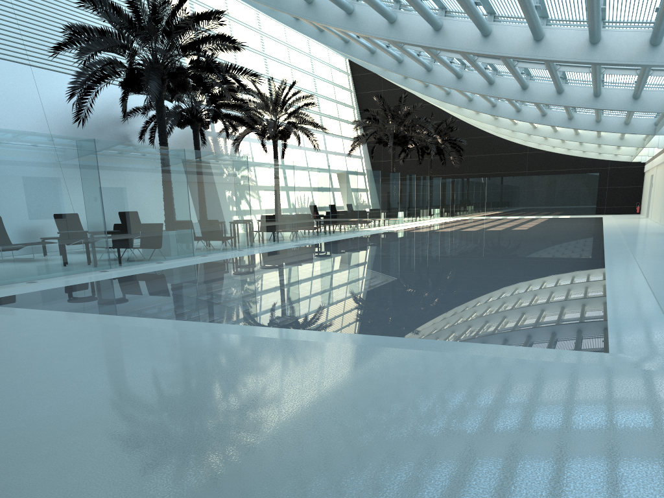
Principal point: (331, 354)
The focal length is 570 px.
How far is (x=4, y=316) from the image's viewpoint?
23.2 ft

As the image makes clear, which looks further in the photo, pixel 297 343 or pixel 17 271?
pixel 17 271

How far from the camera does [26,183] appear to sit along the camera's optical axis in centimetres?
1026

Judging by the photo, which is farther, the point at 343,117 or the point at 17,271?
the point at 343,117

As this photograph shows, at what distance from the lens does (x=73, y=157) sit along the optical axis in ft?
36.5

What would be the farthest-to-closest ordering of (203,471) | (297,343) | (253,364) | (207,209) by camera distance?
(207,209) > (297,343) > (253,364) > (203,471)

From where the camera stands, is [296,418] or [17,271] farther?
[17,271]

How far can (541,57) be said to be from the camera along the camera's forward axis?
10.3m

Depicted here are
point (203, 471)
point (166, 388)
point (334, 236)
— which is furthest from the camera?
point (334, 236)

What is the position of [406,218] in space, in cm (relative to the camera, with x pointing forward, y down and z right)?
(3065, -734, 406)

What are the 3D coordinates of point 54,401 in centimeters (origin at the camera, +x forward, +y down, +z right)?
(387, 32, -190)

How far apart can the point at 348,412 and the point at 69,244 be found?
9.66 meters

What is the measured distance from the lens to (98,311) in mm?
7457

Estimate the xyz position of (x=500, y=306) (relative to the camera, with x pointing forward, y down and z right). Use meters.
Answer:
(7.07, -0.60, 2.10)

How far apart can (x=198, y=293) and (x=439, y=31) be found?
7.07m

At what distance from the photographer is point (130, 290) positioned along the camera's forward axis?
9.25 m

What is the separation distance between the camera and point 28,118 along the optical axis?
17.5 metres

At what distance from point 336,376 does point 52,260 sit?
8775 millimetres

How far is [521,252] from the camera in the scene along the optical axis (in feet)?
45.6

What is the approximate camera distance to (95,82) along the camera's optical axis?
14.4 meters

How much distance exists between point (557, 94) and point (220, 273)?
1102 cm

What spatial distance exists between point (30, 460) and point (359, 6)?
11.6m

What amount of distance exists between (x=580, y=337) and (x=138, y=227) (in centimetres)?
1041
